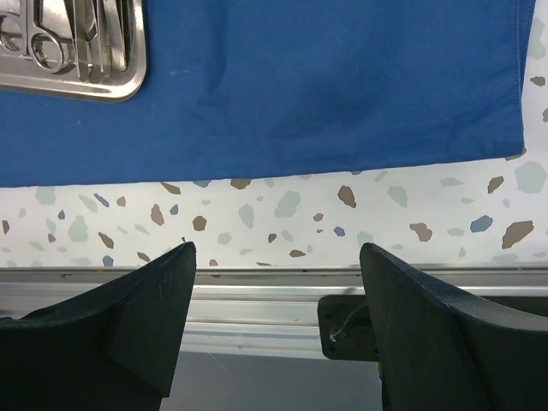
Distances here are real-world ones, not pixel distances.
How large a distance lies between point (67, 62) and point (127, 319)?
23.6cm

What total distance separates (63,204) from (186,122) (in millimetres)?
161

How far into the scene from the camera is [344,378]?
338 millimetres

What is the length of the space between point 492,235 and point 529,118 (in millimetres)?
85

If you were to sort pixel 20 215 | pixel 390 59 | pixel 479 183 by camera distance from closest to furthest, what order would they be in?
pixel 390 59, pixel 479 183, pixel 20 215

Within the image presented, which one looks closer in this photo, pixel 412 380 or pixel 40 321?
pixel 40 321

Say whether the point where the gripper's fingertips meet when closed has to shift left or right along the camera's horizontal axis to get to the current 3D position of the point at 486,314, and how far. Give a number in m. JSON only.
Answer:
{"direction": "right", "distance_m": 0.045}

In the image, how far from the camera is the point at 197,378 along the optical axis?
0.39 meters

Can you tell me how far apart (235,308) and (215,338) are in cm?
5.2

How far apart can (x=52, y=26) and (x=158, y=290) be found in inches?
9.13

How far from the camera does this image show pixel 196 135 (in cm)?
24.4

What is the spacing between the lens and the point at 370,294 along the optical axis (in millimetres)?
132

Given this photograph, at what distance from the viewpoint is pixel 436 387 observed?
0.08 m

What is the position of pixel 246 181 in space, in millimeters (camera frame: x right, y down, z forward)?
(-27, -23, 264)

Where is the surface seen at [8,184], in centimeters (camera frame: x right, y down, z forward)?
(-24.8, -2.4, 30.3)

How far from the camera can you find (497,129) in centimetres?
18.8

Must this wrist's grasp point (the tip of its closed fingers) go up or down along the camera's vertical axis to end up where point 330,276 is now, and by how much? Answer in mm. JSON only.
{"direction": "down", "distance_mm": 39}

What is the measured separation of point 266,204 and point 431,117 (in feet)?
0.44

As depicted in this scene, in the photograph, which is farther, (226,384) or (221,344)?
(226,384)

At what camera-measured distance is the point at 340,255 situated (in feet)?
0.92

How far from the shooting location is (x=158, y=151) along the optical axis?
25.6cm

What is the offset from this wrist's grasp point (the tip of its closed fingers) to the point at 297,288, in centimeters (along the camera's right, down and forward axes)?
(1.6, 5.1, 15.0)

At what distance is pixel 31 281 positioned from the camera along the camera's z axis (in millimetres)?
366

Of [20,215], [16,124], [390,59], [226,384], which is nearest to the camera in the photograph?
[390,59]

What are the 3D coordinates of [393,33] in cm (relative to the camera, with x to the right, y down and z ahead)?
(6.5, -10.2, 19.2)

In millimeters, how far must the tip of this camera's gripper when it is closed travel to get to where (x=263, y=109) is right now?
115

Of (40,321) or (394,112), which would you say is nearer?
(40,321)
